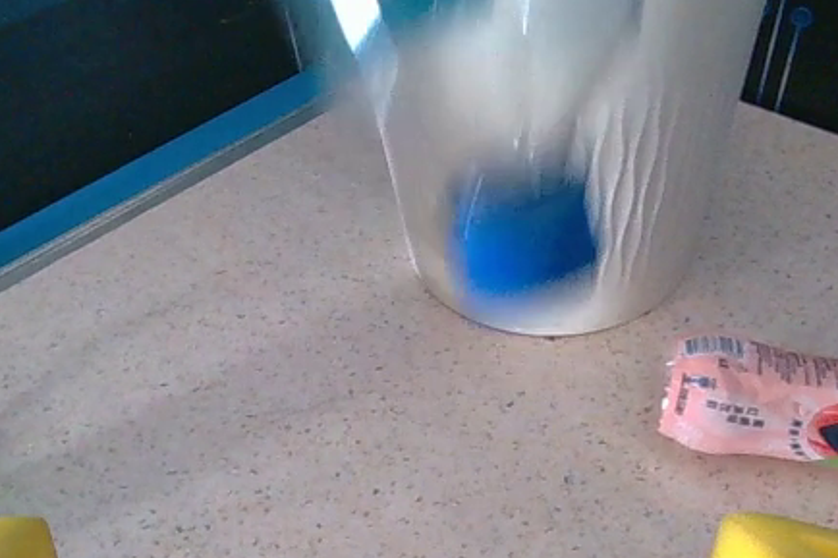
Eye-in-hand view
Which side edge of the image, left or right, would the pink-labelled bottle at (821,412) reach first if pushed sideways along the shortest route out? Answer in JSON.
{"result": "right"}
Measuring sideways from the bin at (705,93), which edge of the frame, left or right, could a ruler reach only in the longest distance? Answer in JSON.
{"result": "left"}
